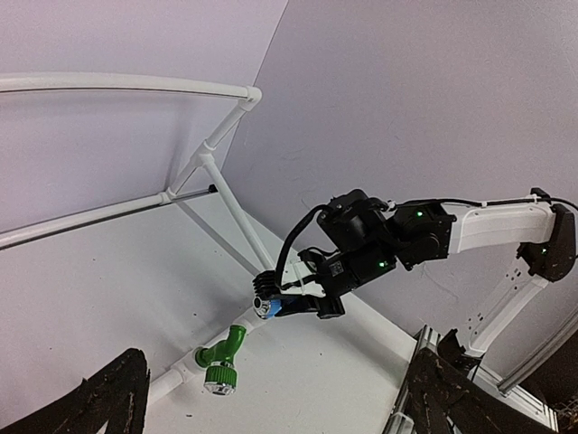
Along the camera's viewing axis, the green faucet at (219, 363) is 33.3 centimeters out.
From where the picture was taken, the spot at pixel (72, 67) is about 41.0 centimeters away.
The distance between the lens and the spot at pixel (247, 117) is 86.4 centimeters.
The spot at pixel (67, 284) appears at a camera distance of 43.7 centimeters.
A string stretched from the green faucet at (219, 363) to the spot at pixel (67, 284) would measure 32.1 centimeters.
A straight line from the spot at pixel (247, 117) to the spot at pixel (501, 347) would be 95.2 centimeters long.
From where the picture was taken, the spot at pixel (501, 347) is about 59.9 centimeters away.
